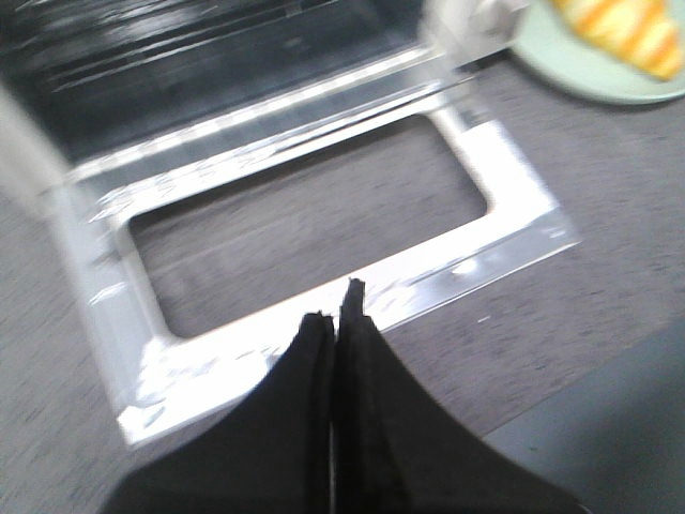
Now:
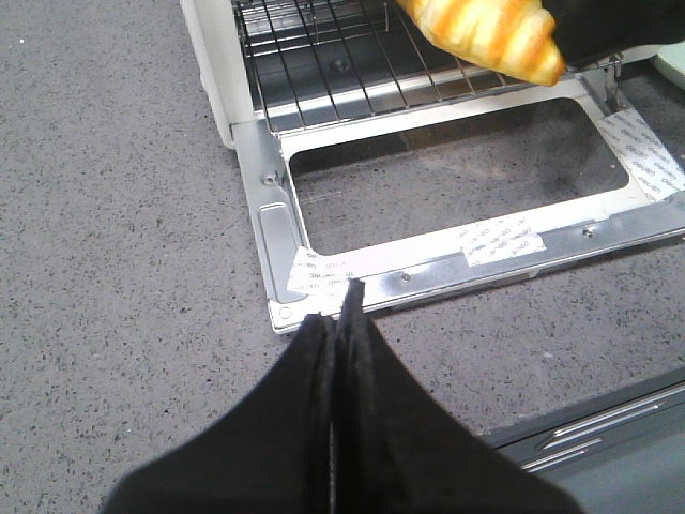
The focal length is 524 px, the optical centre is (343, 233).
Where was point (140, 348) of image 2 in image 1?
out of view
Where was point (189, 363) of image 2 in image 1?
[44, 486]
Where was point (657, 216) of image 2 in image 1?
[526, 242]
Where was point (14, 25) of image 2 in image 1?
out of view
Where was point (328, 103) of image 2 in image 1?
[169, 144]
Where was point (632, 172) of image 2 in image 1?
[498, 193]
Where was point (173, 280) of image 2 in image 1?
[10, 385]
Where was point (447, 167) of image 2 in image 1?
[315, 196]
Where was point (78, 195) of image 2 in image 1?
out of view
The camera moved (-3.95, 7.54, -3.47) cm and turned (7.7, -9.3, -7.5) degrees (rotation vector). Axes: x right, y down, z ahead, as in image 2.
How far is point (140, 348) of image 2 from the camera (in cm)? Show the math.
Match in image 1: out of view, so can't triangulate
Depth by eye ≈ 32.9 cm
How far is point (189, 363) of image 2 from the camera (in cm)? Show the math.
Match in image 1: (44, 486)
Lens distortion: small
Corrected for the turn = (44, 486) rotated by (-7.7, 9.3, 7.5) degrees = (98, 517)
Shift in y = 517 - 363 = 154 px
Pixels from centre = 517 - 233 = 284 px
Depth = (focal length · move down - pixels from centre · move ahead) / shift = (524 · 7.54 - 284 · (-3.47)) / 154 = (3950.96 - (-985.48)) / 154 = 4936.44 / 154 = 32.1 cm
